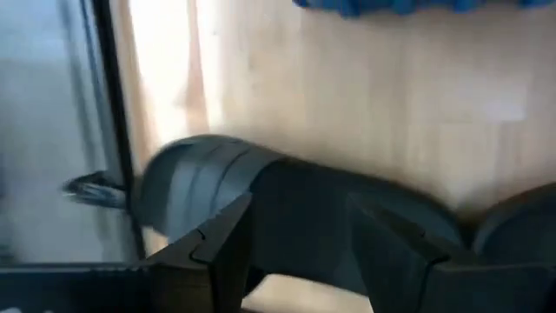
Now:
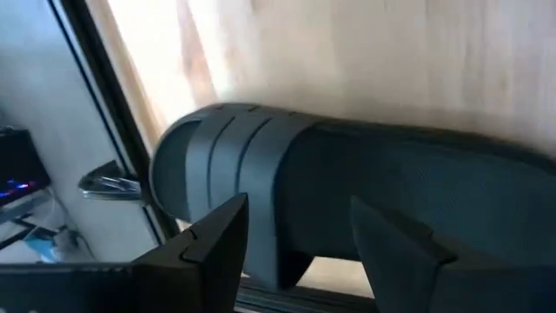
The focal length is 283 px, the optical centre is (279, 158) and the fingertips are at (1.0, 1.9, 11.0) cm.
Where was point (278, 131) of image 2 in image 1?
[253, 160]
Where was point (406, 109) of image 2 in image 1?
[350, 158]
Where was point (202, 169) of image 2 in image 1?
[187, 184]
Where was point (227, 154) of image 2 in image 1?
[211, 172]
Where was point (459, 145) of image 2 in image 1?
[384, 188]
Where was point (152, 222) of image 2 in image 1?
[124, 232]
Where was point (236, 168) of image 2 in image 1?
[216, 184]
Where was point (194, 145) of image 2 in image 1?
[184, 163]
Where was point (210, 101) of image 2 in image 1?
[202, 131]
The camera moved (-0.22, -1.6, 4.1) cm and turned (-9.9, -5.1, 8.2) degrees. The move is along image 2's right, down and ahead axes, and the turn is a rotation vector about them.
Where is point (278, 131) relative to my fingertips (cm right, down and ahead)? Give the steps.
Match in image 1: (253, 160)
Lens distortion: small
With the camera's turn undone = (253, 160) rotated by (9.9, 5.1, -8.2) degrees = (275, 113)
Parallax in y = 113 - 131 = -18 px
Pixels from centre = 113 - 158 = -45 px
Depth = (focal length · move down - pixels from centre · move ahead) / parallax = (283 · (-1.6) - (-45) · 4.1) / (-18) = (-452.8 - (-184.5)) / (-18) = -268.3 / (-18) = 14.9 cm
Right of the camera = (x - centre x) · depth / focal length = (278 - 279) · 14.9 / 283 = -0.1 cm
Down from the camera = (y - centre y) · depth / focal length = (131 - 158) · 14.9 / 283 = -1.4 cm
From the fingertips = (right, down, depth) - fingertips = (-0.1, -1.4, 14.9) - (1.0, 1.9, 11.0) = (-1.1, -3.3, 3.9) cm
Is that point where the fingertips would close? no
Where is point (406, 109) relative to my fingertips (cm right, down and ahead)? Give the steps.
Match in image 1: (350, 158)
Lens distortion: small
With the camera's turn undone = (350, 158) rotated by (9.9, 5.1, -8.2) degrees = (375, 96)
Parallax in x = 375 - 406 = -31 px
Pixels from centre = 375 - 279 = 96 px
Depth = (focal length · move right - pixels from centre · move ahead) / parallax = (283 · (-0.22) - 96 · 4.1) / (-31) = (-62.26 - 393.6) / (-31) = -455.86 / (-31) = 14.7 cm
Right of the camera = (x - centre x) · depth / focal length = (406 - 279) · 14.7 / 283 = 6.6 cm
Down from the camera = (y - centre y) · depth / focal length = (109 - 158) · 14.7 / 283 = -2.5 cm
From the fingertips = (right, down, depth) - fingertips = (6.6, -2.5, 14.7) - (1.0, 1.9, 11.0) = (5.6, -4.4, 3.7) cm
Is that point where the fingertips would close? no
